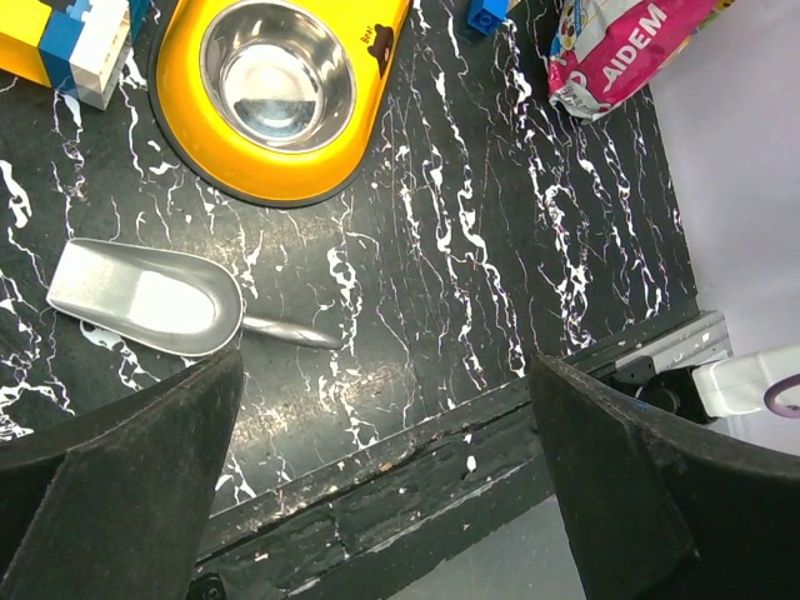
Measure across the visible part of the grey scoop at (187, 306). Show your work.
Real size ≈ 20.2 cm
Edge pixels: (59, 263), (309, 347)
Size in pixels = √((309 − 59)² + (347 − 263)²) = 264 px
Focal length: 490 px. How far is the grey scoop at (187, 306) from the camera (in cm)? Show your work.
Distance = focal length × real size / size in pixels = 490 × 20.2 / 264 = 37.5 cm
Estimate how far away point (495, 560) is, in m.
0.56
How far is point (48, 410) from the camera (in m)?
0.38
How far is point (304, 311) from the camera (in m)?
0.47
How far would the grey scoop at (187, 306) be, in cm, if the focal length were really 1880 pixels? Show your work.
Distance = focal length × real size / size in pixels = 1880 × 20.2 / 264 = 143.8 cm
